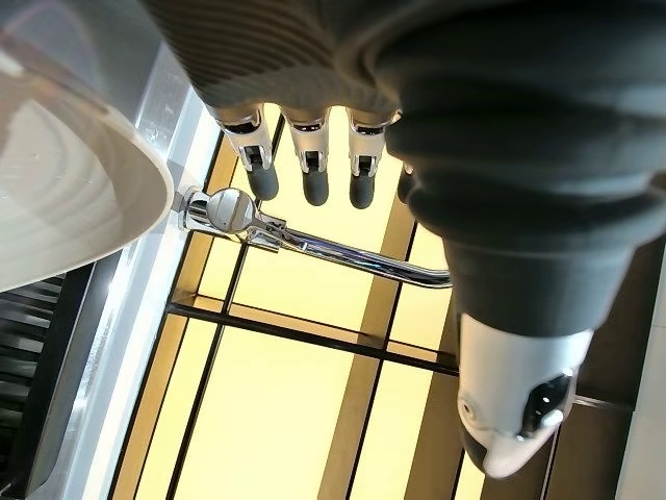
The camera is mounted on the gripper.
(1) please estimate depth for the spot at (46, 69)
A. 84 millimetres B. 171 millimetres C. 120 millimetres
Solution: A
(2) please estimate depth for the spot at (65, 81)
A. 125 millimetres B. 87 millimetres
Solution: B
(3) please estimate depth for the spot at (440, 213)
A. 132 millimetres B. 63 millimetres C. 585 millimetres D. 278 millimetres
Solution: B
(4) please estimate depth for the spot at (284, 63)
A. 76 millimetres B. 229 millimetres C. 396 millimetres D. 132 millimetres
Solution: A
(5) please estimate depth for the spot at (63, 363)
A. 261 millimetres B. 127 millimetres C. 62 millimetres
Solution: A
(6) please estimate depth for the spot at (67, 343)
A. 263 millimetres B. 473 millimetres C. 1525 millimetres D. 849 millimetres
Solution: A
